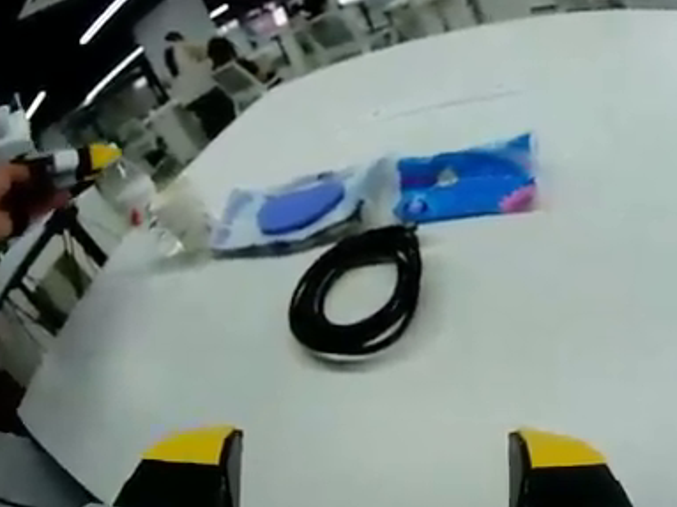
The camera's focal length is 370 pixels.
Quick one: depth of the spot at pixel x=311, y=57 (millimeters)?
about 3276 mm
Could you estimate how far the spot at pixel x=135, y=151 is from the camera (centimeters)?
about 406.5 cm
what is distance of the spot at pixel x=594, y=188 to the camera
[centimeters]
about 25.4 cm
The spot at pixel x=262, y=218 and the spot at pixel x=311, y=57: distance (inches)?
about 134.4 in
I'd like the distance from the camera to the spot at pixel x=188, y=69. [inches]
about 112.7 in
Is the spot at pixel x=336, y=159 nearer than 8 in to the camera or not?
no
